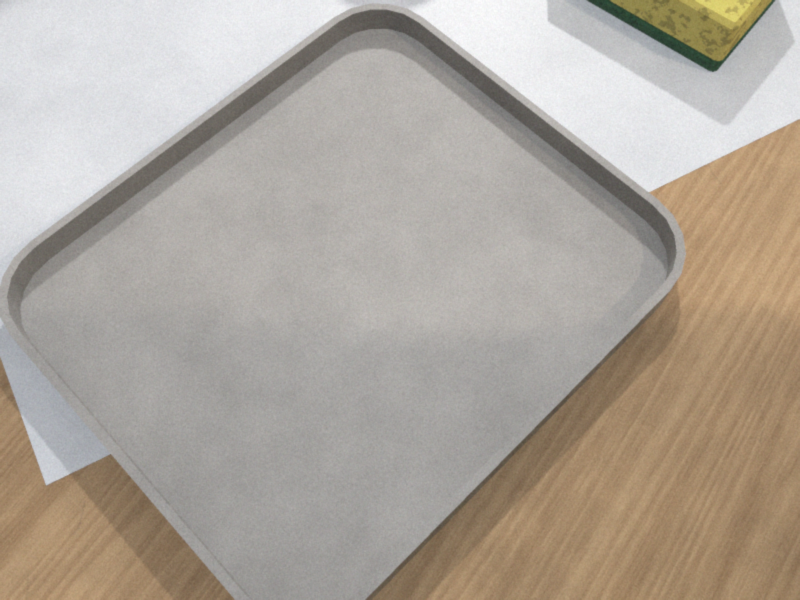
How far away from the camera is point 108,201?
0.336m

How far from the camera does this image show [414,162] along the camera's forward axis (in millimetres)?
351

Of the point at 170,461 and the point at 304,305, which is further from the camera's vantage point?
the point at 304,305

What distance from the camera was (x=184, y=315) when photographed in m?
0.323

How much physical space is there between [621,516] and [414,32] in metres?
0.217

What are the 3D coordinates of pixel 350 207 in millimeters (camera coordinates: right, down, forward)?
(-20, -37, 342)

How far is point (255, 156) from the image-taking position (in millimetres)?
353

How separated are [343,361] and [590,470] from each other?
0.096 m

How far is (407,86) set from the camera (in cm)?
36.7

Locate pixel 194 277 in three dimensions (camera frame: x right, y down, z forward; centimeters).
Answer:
(-7.9, -0.9, 33.0)

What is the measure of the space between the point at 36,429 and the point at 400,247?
0.149 m

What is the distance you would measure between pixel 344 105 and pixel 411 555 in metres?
0.186

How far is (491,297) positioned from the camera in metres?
0.325

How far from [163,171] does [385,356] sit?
0.395 ft

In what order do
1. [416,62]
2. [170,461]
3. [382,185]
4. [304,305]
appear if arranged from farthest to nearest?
1. [416,62]
2. [382,185]
3. [304,305]
4. [170,461]

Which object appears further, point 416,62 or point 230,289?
point 416,62

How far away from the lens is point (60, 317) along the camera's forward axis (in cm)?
32.4

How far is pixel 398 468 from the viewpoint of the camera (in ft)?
0.980

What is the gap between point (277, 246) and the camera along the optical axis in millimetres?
335

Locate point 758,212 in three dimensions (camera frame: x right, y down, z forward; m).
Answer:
(0.143, -0.035, 0.344)

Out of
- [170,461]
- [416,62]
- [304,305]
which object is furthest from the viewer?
[416,62]

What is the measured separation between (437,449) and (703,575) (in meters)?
0.097
